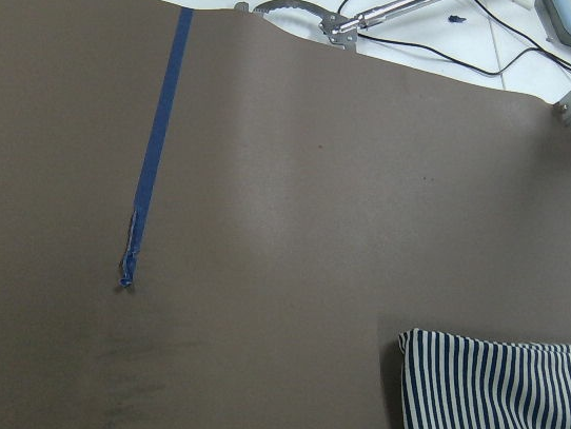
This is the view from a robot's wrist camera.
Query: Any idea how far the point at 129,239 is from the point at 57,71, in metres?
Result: Around 0.142 metres, point to point.
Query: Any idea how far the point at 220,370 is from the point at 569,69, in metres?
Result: Around 0.703 metres, point to point.
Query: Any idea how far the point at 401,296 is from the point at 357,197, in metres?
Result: Around 0.082 metres, point to point.
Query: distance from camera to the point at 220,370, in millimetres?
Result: About 287 millimetres.
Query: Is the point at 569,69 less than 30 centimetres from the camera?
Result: Nope
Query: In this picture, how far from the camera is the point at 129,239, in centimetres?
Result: Somewhere near 31.1 centimetres.
